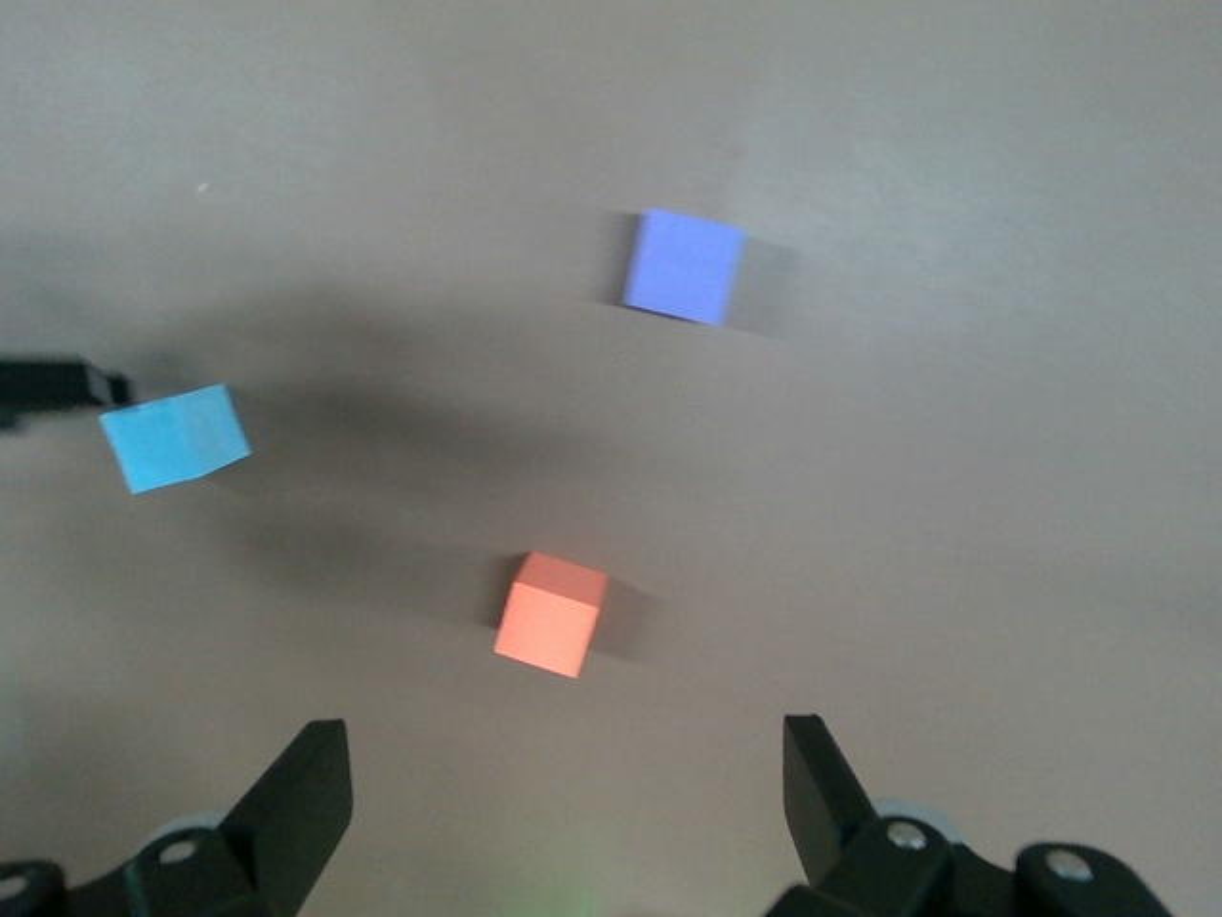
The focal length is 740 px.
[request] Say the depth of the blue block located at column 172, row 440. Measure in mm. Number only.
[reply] 513
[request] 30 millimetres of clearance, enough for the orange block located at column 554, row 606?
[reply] no
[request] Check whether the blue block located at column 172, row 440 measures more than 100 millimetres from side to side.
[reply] no
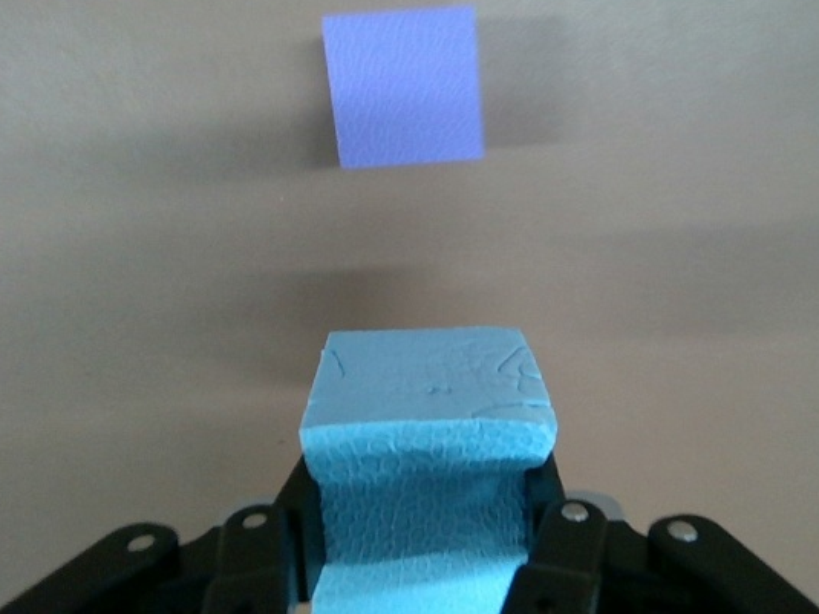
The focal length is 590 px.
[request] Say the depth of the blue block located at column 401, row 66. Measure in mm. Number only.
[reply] 224
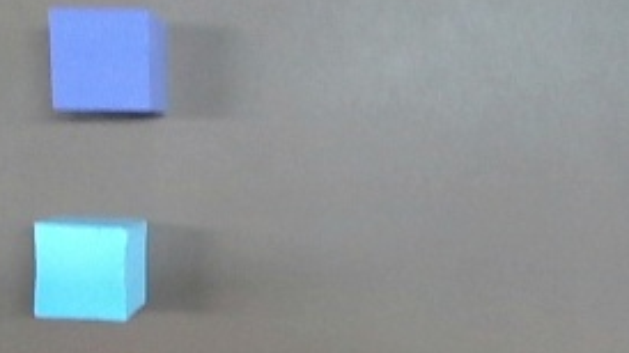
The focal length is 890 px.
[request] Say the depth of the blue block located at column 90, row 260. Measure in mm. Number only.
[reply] 553
